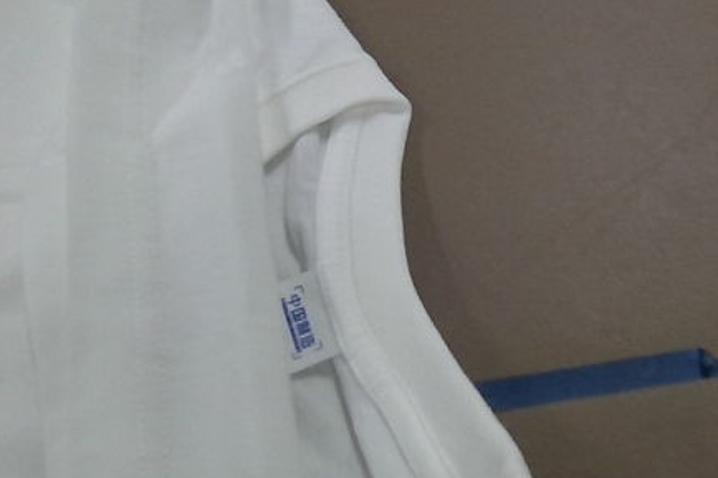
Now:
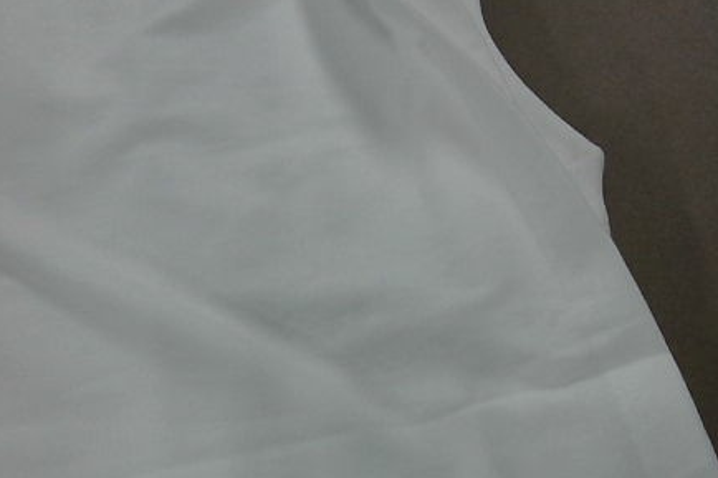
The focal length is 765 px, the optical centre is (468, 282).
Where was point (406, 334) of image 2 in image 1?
out of view
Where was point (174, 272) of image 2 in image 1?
out of view
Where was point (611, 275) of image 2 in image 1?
out of view
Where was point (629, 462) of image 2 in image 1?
out of view
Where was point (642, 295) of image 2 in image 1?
out of view
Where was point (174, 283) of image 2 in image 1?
out of view
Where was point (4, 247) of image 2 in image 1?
out of view
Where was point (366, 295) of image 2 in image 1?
out of view
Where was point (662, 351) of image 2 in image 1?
out of view
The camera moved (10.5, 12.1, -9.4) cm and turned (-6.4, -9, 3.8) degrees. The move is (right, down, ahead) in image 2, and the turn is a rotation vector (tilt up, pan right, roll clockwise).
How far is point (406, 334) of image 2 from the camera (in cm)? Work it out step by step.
Match in image 1: out of view, so can't triangulate
Estimated depth: about 25.6 cm
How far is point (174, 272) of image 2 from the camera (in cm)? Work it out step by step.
Match in image 1: out of view, so can't triangulate
Estimated depth: about 28.0 cm
